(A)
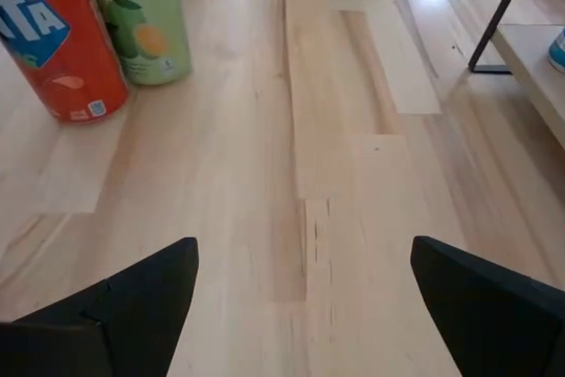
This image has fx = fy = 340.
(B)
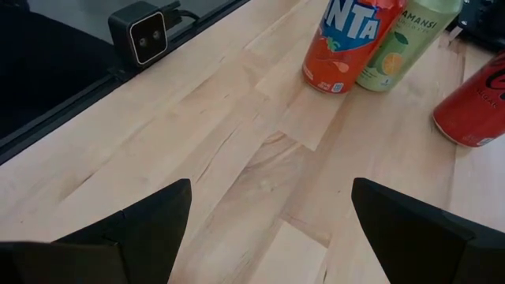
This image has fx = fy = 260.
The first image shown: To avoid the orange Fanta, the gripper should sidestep right.
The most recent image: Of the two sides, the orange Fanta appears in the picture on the right.
